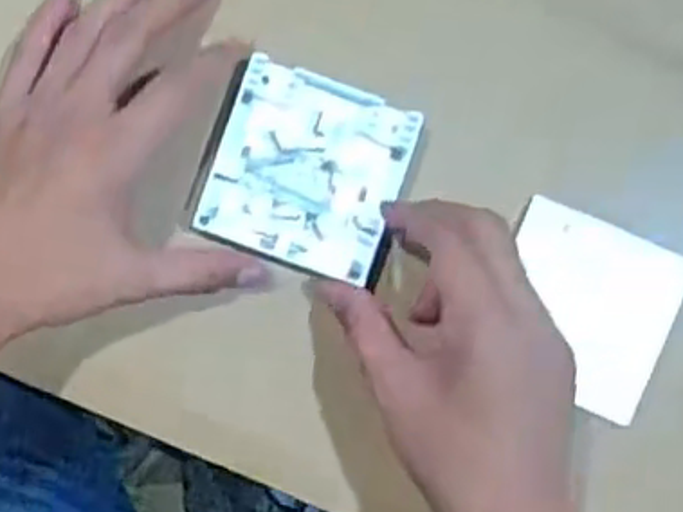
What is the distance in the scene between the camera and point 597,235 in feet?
1.837

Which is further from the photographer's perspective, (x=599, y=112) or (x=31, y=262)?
(x=599, y=112)

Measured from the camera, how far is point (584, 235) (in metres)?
0.561

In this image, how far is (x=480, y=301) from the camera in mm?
453

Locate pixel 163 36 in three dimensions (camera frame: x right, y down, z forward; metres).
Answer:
(-0.080, -0.098, 0.483)

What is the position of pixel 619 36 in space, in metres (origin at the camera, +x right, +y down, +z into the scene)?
(0.139, -0.111, 0.583)

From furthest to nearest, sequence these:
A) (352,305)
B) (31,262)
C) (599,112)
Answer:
(599,112) → (352,305) → (31,262)

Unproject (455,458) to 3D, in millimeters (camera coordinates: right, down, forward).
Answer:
(47, 85, 455)

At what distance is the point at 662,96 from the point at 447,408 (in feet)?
0.709

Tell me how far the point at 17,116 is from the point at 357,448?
21.5cm

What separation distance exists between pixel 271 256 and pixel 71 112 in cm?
11.4

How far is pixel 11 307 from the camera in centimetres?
43.8

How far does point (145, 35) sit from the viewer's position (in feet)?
1.570

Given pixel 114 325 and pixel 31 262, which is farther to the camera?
pixel 114 325

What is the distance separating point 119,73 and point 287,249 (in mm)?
112

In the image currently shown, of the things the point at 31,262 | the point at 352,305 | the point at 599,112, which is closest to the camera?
the point at 31,262

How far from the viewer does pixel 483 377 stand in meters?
0.450

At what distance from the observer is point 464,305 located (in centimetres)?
45.4

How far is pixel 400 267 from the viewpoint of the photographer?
0.528m

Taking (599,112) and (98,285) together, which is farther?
(599,112)

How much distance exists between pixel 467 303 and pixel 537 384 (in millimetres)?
43

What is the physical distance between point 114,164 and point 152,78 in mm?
43

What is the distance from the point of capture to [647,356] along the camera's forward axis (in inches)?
21.59
